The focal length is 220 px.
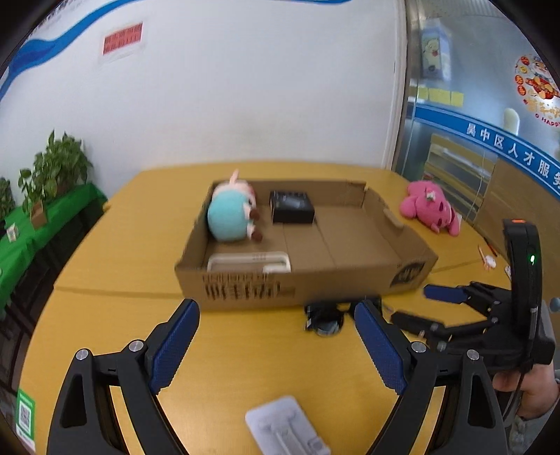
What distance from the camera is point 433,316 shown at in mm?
309

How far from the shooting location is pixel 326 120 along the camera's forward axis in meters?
0.906

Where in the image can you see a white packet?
[287, 429]

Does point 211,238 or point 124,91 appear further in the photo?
point 124,91

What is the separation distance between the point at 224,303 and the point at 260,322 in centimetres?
6.1

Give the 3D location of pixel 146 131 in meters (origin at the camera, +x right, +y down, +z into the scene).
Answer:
(-0.618, -0.521, 0.783)

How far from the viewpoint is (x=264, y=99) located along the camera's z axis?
0.812 m

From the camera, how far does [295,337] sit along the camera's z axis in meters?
0.290

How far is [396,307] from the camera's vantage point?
13.06 inches

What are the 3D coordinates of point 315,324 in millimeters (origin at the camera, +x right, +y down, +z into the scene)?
(58, 125, 303)

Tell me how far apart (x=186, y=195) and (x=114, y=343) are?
51.3 cm

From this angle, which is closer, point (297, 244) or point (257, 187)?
point (297, 244)

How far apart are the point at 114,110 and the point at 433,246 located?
4.586ft

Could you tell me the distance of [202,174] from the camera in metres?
0.811

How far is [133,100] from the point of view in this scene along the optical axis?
26.39 inches

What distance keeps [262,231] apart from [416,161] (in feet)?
3.392

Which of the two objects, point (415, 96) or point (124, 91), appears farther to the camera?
point (415, 96)

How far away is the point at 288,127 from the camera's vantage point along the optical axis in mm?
909
